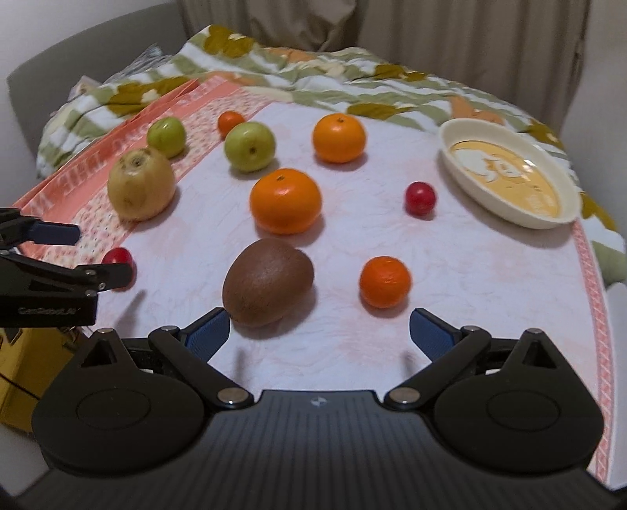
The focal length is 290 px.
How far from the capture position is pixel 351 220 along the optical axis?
0.255 m

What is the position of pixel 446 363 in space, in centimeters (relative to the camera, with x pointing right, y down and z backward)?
(3.5, 3.3, -6.8)

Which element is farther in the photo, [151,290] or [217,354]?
[151,290]

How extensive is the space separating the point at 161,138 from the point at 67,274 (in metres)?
0.227

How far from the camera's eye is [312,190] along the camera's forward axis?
8.72 inches

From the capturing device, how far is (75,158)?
0.276 meters

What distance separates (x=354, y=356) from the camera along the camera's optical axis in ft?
0.578

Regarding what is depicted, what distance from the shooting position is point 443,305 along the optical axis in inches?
7.85

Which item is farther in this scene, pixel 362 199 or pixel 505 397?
pixel 362 199

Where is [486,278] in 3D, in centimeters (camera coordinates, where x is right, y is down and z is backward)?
(14.2, 3.1, -21.5)

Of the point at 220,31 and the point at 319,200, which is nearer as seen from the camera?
the point at 319,200

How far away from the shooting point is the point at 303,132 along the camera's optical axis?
1.165ft

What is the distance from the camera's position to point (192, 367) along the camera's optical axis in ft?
0.219

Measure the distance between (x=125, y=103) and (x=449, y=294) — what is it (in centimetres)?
111.7

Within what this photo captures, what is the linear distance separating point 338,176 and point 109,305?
248 millimetres

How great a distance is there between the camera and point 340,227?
0.818ft

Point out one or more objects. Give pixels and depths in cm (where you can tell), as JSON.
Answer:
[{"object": "small orange", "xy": [385, 281], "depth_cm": 18.4}, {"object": "yellow pear-like fruit", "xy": [141, 183], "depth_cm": 22.2}, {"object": "kiwi", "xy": [269, 281], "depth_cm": 17.0}, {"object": "cream oval dish", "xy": [564, 212]}, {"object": "small mandarin", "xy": [230, 122]}]

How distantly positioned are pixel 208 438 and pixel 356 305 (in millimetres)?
167
